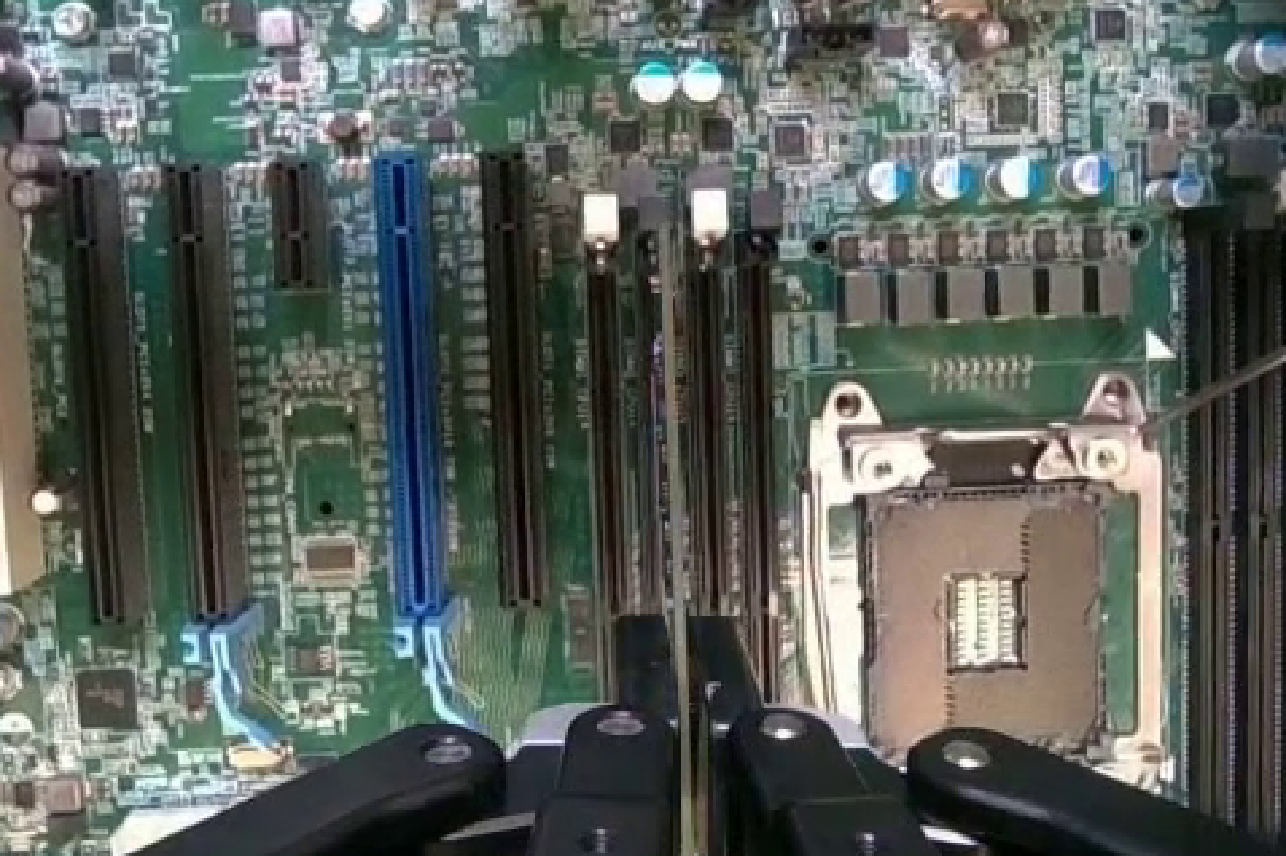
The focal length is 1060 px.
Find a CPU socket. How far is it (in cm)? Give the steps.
Position in the image: (988, 580)
Endpoints: (813, 578), (1163, 578)
Span in the image = 1163 - 813 = 350 px
Physical span: about 7.5 cm
Distance = focal length * physical span / span in the image = 1060 * 7.5 / 350 = 22.7 cm
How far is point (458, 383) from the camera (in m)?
0.216
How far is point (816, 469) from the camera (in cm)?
21.8
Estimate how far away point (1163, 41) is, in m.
0.217
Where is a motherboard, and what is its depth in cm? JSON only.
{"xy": [329, 95], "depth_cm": 21.2}
